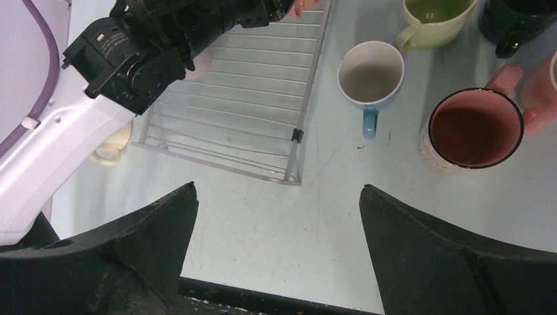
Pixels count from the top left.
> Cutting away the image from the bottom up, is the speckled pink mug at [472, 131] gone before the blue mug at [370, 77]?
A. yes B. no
A
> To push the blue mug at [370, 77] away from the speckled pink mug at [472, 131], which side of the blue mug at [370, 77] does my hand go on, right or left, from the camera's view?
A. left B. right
B
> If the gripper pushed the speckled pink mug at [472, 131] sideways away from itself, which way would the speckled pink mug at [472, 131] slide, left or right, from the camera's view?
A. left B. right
B
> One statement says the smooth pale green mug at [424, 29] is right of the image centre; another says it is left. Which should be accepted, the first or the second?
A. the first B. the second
A
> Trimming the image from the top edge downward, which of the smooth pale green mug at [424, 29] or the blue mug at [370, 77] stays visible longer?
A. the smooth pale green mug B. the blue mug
B
